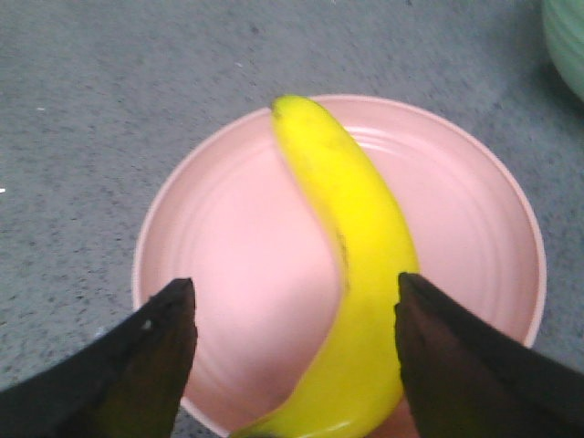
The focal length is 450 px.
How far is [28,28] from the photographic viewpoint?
15.06 inches

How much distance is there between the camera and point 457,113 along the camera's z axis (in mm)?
294

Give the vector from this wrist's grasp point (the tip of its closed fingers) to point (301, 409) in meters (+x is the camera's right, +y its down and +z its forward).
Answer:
(0.004, 0.044, 0.050)

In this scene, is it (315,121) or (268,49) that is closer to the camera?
(315,121)

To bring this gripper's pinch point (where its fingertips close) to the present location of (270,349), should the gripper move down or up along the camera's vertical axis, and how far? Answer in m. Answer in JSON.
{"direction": "down", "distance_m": 0.039}

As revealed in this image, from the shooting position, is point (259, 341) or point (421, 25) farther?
point (421, 25)

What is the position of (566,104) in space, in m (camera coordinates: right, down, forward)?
(0.175, -0.062, 0.292)

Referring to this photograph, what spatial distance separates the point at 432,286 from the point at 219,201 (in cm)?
17.8

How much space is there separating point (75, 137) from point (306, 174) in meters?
0.18

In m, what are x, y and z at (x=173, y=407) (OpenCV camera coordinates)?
(-0.025, 0.043, 0.094)

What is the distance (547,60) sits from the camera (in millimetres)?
313

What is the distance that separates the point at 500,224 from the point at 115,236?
212mm

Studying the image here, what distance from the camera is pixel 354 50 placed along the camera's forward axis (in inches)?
13.19

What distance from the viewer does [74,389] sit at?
0.207ft

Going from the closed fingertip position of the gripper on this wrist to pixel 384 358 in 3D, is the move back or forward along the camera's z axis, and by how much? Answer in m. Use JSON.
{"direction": "forward", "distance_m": 0.055}

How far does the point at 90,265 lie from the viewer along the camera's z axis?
0.26 metres

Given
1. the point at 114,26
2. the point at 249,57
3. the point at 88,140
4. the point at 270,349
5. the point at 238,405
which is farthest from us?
the point at 114,26

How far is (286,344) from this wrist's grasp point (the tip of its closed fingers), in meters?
0.11

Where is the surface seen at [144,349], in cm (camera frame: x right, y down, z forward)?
(-2.5, 2.5, 7.7)

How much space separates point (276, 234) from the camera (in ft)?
0.83

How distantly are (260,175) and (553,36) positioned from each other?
178 millimetres

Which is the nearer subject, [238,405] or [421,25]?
[238,405]

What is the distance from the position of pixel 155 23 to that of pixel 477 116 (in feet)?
0.86

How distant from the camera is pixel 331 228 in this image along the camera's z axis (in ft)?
0.71

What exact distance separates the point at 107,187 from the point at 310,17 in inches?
8.09

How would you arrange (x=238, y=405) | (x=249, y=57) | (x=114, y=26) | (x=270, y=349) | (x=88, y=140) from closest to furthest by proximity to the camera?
(x=238, y=405) < (x=270, y=349) < (x=88, y=140) < (x=249, y=57) < (x=114, y=26)

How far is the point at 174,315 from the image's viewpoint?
93 millimetres
